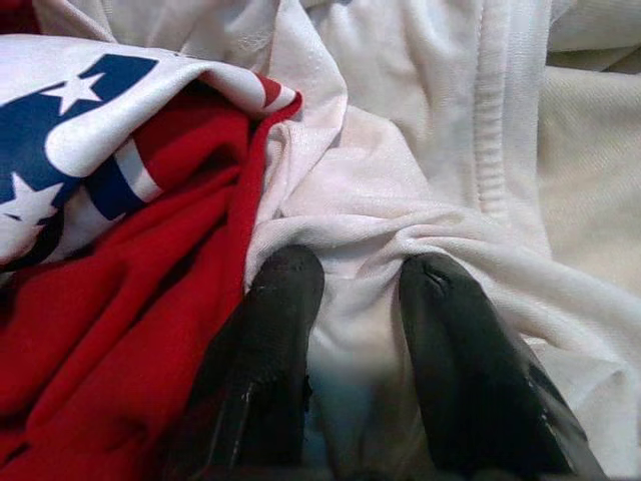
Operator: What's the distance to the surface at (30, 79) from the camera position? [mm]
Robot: 89 millimeters
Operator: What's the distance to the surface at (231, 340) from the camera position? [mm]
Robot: 68 millimeters
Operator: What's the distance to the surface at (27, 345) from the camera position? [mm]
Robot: 83 millimeters
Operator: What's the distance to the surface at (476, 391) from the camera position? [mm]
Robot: 64 millimeters
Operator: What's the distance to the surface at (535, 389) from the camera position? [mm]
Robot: 61 millimeters
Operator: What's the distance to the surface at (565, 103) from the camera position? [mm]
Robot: 133 millimeters
